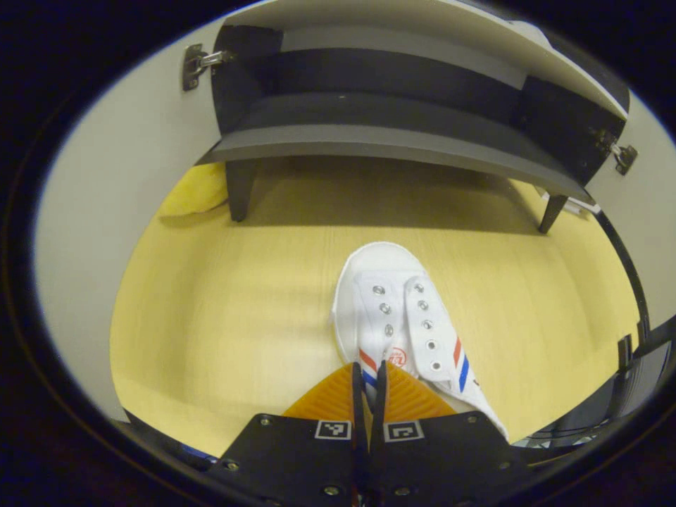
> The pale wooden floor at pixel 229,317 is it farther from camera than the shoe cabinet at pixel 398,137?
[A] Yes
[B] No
A
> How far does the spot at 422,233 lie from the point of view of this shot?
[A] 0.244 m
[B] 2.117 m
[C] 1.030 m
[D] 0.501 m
A
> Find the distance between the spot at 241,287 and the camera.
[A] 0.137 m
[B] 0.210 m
B
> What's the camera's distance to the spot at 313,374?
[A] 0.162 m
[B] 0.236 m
A
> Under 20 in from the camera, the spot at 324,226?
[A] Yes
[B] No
A
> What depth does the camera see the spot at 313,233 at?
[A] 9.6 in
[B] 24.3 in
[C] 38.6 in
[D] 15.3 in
A
